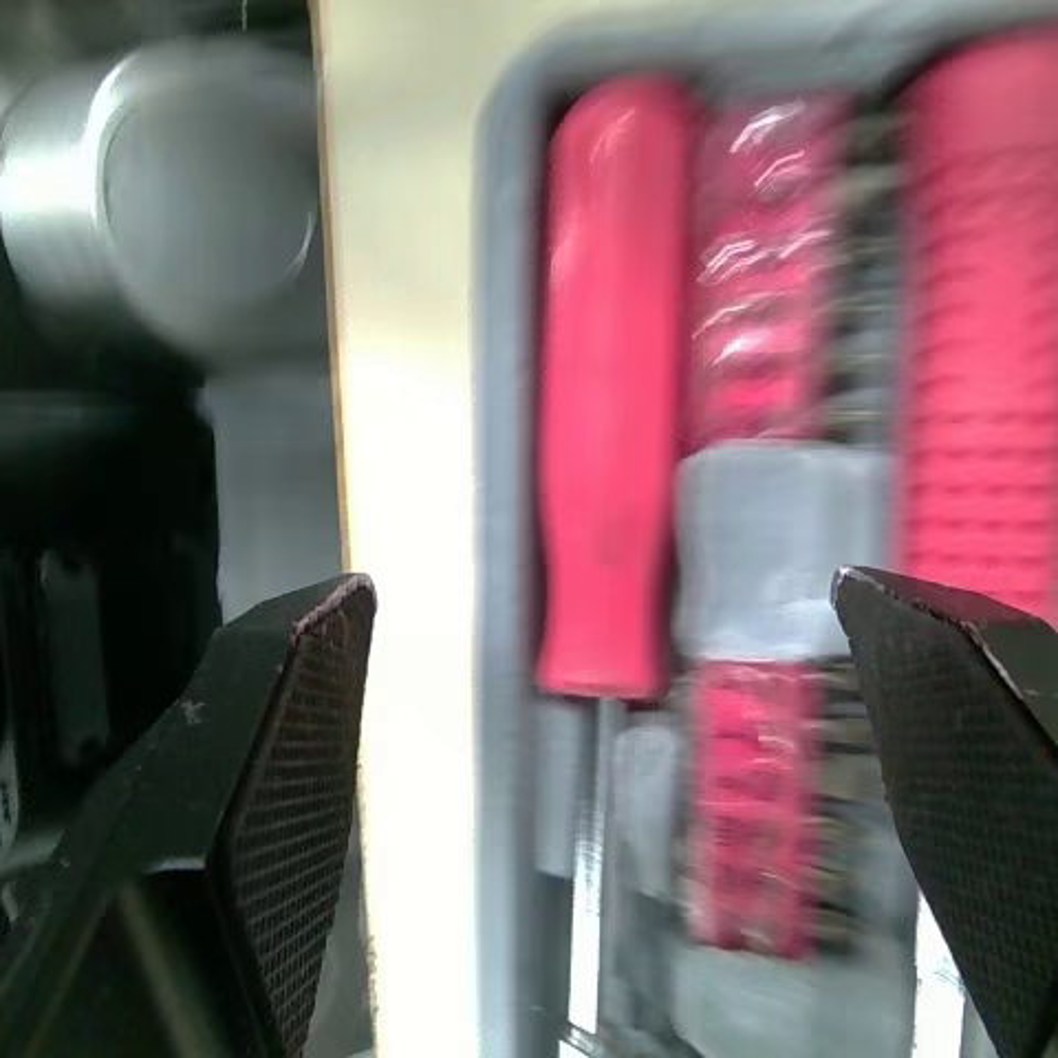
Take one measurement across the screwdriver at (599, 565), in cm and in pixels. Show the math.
Real size: about 2.0 cm
Opposite edges: (545, 563), (670, 568)
Size in the image = sqrt((670 - 545)^2 + (568 - 563)^2) = 125 px
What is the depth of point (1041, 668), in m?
0.069
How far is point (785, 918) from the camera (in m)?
0.134
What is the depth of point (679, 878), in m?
0.139
